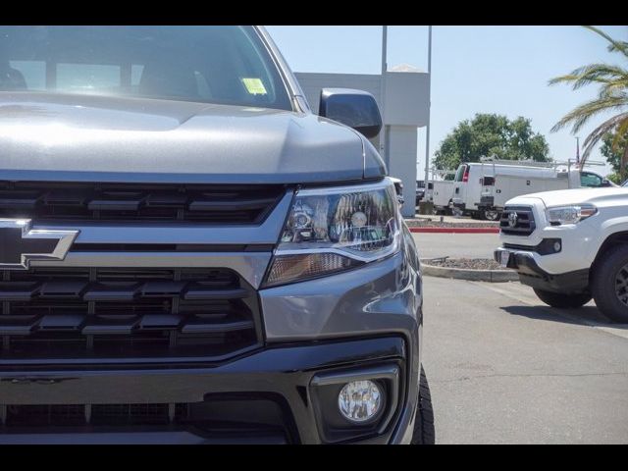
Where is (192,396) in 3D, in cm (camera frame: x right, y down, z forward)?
(-31, 41, 184)

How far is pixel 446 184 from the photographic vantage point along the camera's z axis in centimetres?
3481

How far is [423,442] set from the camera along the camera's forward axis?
96.2 inches

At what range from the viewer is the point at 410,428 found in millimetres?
2088

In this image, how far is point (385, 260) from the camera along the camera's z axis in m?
2.06

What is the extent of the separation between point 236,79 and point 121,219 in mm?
1541

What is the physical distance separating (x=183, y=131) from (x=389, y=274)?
0.71 m

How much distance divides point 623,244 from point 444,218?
969 inches

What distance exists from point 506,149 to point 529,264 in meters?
72.4

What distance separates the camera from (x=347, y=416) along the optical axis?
6.47ft

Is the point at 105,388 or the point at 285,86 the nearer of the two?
the point at 105,388

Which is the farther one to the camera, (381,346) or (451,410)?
(451,410)

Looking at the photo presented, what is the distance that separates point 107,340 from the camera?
1889 mm

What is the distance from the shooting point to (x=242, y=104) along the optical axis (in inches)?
118

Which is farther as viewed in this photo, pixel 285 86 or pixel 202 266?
pixel 285 86

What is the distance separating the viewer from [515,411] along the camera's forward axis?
4.28m

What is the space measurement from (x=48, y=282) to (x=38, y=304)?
67 millimetres

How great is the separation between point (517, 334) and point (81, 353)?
17.5 feet

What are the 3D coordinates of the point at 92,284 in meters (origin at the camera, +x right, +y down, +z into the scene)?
(-0.57, 0.12, 1.87)

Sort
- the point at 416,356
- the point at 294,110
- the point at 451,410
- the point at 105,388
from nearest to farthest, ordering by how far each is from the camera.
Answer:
the point at 105,388 < the point at 416,356 < the point at 294,110 < the point at 451,410

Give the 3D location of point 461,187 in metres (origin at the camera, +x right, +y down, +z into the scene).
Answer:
(6.57, -2.12, 32.41)

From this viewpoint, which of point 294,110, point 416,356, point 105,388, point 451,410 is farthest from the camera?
point 451,410

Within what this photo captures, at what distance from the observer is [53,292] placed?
185 cm
